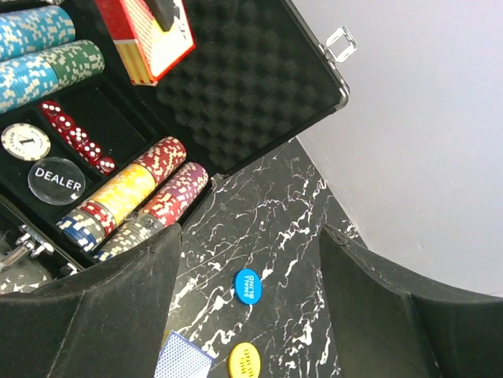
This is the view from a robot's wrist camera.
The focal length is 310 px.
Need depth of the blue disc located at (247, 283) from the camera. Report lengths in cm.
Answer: roughly 44.3 cm
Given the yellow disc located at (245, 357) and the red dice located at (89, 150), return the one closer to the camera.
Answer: the red dice
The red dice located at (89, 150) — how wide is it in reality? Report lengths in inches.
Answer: roughly 0.8 in
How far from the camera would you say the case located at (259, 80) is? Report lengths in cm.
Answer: roughly 34.4 cm
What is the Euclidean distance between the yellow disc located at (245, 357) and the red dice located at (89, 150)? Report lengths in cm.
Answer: roughly 31.3 cm
